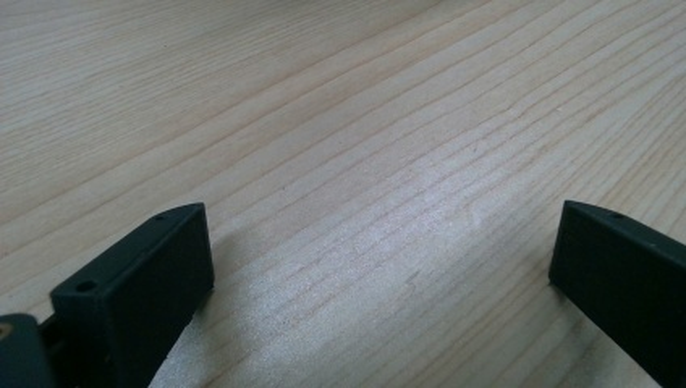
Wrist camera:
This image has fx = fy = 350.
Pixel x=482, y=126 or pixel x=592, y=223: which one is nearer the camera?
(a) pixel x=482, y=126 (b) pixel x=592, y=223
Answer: (b) pixel x=592, y=223
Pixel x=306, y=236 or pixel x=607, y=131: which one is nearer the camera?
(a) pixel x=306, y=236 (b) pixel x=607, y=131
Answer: (a) pixel x=306, y=236
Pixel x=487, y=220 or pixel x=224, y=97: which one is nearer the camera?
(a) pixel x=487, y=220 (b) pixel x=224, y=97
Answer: (a) pixel x=487, y=220
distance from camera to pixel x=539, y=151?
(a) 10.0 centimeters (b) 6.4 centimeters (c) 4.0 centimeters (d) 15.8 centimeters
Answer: (d) 15.8 centimeters
